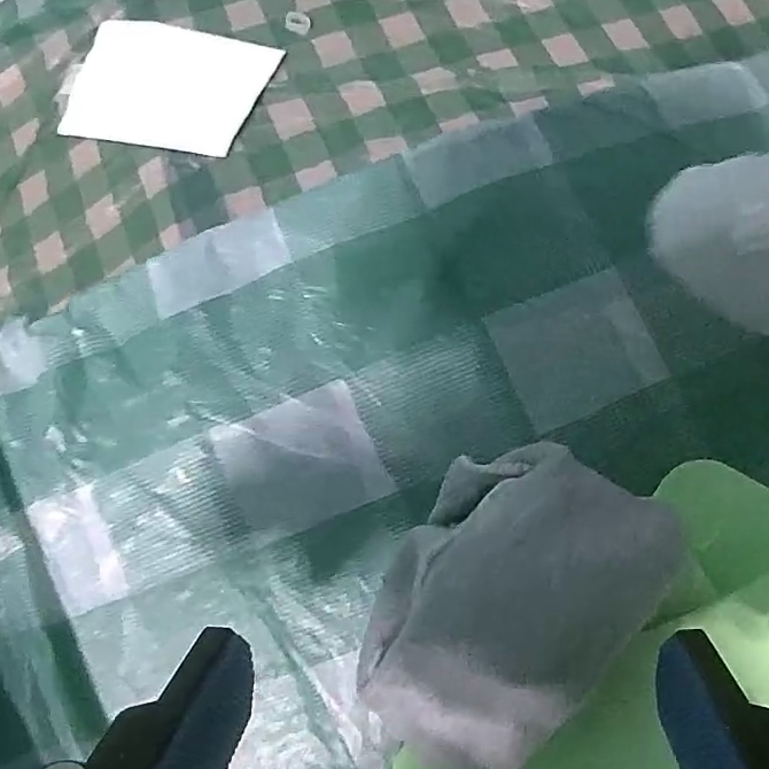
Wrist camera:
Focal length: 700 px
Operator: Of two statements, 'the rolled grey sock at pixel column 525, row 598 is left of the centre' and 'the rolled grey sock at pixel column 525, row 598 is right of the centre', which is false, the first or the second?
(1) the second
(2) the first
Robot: 2
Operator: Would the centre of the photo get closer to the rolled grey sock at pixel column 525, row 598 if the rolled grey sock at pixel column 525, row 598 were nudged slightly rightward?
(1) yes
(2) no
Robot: 2
